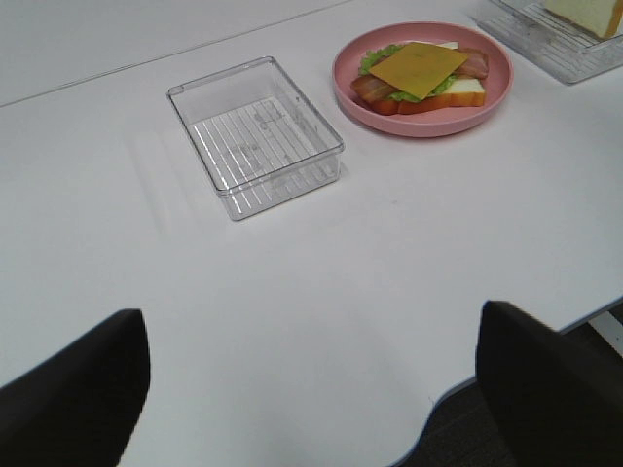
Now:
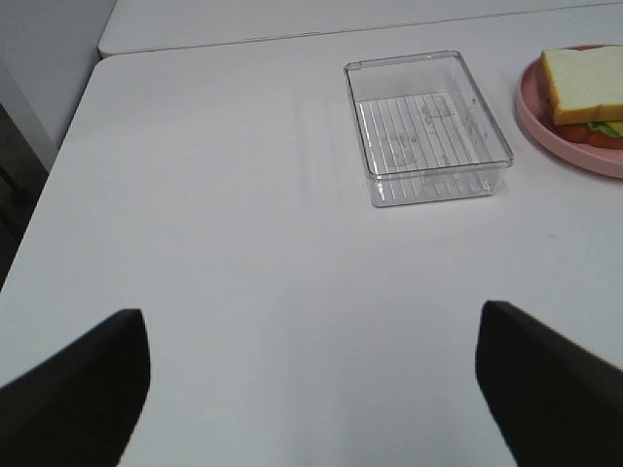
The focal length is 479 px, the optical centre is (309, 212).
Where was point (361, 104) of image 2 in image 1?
[195, 125]
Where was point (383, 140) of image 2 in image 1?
[225, 155]
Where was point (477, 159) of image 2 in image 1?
[315, 150]
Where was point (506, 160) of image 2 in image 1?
[338, 145]
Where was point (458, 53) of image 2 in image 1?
[271, 58]
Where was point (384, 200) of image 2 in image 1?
[241, 213]
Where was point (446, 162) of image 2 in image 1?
[289, 161]
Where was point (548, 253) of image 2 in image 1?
[395, 217]
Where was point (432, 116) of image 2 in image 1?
[266, 121]
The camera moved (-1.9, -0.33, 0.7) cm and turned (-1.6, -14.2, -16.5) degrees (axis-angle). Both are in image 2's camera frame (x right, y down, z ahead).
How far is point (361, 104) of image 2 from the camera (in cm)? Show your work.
Same point in image 1: (195, 125)
Lens distortion: small
With the camera's turn undone = (195, 125) rotated by (1.6, 14.2, 16.5) degrees = (345, 102)
Parallax in x = 345 − 361 = -16 px
Pixels from centre = 345 − 309 = 36 px
Depth = (focal length × move right − pixels from centre × move ahead) ÷ parallax = (479 × (-1.9) − 36 × 0.7) ÷ (-16) = (-910.1 − 25.2) ÷ (-16) = -935.3 ÷ (-16) = 58.5 cm
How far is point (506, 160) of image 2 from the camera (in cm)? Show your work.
Same point in image 1: (338, 145)
Lens distortion: small
With the camera's turn undone = (338, 145) rotated by (1.6, 14.2, 16.5) degrees = (482, 157)
Parallax in x = 482 − 506 = -24 px
Pixels from centre = 482 − 309 = 173 px
Depth = (focal length × move right − pixels from centre × move ahead) ÷ parallax = (479 × (-1.9) − 173 × 0.7) ÷ (-24) = (-910.1 − 121.1) ÷ (-24) = -1031.2 ÷ (-24) = 43.0 cm
